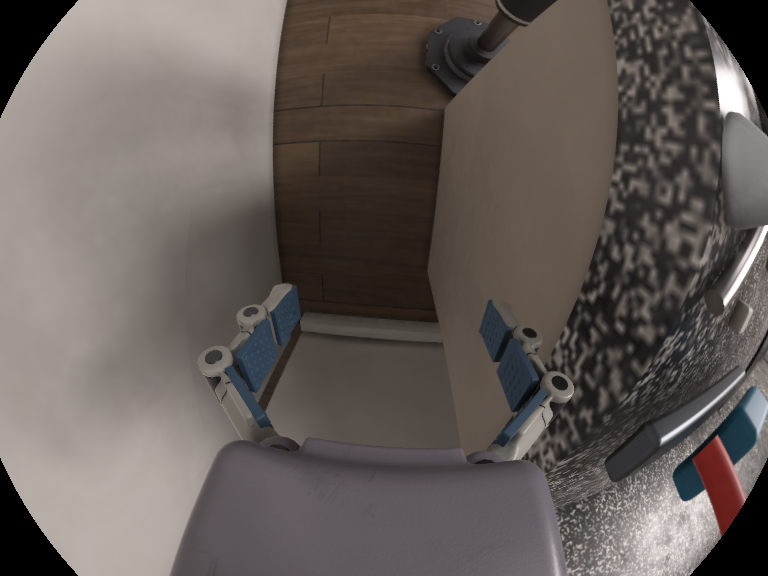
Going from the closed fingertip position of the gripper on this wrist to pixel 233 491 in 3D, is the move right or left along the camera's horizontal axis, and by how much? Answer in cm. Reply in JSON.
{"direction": "left", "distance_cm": 3.3}

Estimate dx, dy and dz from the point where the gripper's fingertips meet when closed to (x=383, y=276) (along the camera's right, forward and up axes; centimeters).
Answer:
(-0.6, 93.7, 6.0)

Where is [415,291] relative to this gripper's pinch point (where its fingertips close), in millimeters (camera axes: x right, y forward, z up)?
(134, 963, -4)

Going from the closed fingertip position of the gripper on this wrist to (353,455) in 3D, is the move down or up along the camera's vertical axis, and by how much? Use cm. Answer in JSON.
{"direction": "down", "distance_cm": 2.5}

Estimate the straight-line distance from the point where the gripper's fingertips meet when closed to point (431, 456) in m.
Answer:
0.096

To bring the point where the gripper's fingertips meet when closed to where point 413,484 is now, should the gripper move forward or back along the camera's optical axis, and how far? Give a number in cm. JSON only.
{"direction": "back", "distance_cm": 10.2}

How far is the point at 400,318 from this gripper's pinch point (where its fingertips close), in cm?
104.7

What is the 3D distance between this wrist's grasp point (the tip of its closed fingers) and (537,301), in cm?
17.4

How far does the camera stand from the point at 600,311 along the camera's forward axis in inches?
4.22

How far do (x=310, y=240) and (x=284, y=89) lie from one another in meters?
0.647

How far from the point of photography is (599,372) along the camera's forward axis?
0.100 metres

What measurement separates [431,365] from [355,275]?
1.648 ft

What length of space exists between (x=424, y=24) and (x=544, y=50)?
83.0 cm

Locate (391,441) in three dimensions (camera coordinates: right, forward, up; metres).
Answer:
(0.024, 0.704, -0.488)

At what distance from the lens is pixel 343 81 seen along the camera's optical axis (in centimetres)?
70.2

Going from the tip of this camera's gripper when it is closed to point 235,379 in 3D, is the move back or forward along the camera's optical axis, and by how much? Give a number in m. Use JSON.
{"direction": "back", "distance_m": 0.066}

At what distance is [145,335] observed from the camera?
0.356 m

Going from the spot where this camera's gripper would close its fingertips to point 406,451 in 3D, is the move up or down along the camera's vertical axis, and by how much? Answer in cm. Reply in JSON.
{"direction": "down", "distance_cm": 2.6}

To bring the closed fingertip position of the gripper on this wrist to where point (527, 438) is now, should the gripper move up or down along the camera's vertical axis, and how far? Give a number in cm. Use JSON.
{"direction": "down", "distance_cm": 3.8}

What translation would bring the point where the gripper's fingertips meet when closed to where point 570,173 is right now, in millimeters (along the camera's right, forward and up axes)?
(160, 24, 112)
